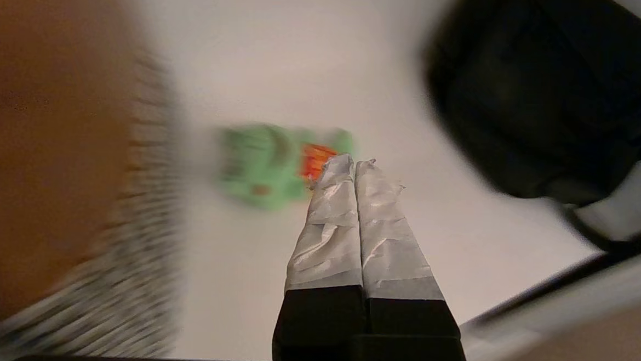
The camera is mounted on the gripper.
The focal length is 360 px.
Which one is closer to the lens, the surface at (519, 148) or the surface at (368, 50), in this image?
A) the surface at (368, 50)
B) the surface at (519, 148)

B) the surface at (519, 148)

Estimate depth: the surface at (492, 354).
A) 1827 millimeters
B) 869 millimeters
C) 3841 millimeters
D) 413 millimeters

B) 869 millimeters

distance camera the surface at (392, 47)
A) 1065 millimeters
B) 663 millimeters

B) 663 millimeters

Compute the depth of the surface at (588, 193) in camera coordinates.
A) 489 millimeters
B) 234 millimeters

A) 489 millimeters

For this image, determine the depth of the surface at (252, 210).
A) 284 millimeters
B) 754 millimeters
C) 463 millimeters
D) 174 millimeters

C) 463 millimeters

From this vantage point, how far off is the surface at (485, 161)?
A) 876 millimeters
B) 1404 millimeters
C) 547 millimeters

C) 547 millimeters

